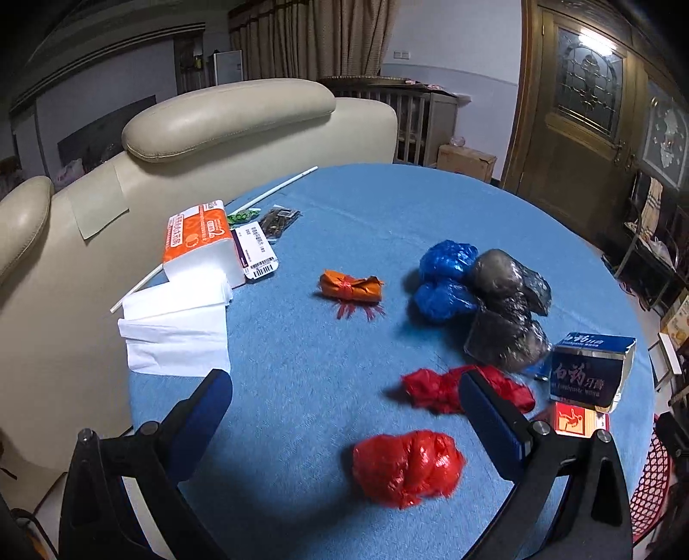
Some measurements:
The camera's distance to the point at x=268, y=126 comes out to 477 millimeters.
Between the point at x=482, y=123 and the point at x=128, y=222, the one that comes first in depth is the point at x=128, y=222.
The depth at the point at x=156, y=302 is 236 millimeters.
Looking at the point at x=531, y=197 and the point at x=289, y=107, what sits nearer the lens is the point at x=289, y=107.
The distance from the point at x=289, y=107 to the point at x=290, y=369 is 544 millimeters.
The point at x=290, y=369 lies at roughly 235 millimeters from the camera.
